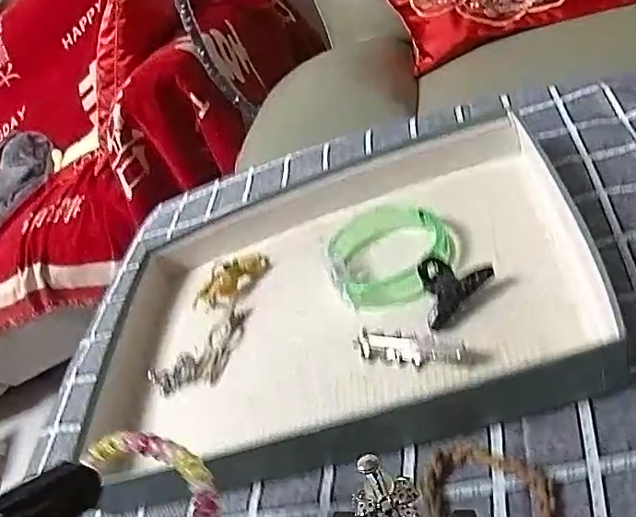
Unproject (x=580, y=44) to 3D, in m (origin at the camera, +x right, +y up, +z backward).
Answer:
(0.329, 0.303, -0.663)

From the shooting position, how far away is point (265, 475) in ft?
0.82

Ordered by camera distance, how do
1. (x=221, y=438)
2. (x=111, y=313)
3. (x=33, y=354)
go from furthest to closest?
1. (x=33, y=354)
2. (x=111, y=313)
3. (x=221, y=438)

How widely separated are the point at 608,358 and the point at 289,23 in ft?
4.77

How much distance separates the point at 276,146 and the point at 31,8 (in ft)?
4.01

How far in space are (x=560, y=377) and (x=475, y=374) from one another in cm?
5.0

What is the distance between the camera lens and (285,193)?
40.0 centimetres

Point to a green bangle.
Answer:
[387, 253]

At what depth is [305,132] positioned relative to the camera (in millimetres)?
723

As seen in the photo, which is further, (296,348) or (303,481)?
(296,348)

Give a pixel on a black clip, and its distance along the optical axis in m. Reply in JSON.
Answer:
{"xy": [452, 290], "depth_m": 0.271}

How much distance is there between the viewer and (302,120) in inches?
29.65

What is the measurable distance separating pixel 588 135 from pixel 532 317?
0.17 m

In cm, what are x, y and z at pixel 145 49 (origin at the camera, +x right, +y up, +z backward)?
(-35.4, 43.5, -106.5)

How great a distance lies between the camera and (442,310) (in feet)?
0.89

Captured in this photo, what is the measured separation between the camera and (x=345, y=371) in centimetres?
28.3

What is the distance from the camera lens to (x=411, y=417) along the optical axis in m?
0.22

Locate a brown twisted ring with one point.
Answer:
(544,498)

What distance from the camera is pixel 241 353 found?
0.33m

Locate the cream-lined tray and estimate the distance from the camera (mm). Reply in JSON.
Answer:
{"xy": [304, 396], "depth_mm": 282}

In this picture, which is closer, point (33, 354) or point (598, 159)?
point (598, 159)
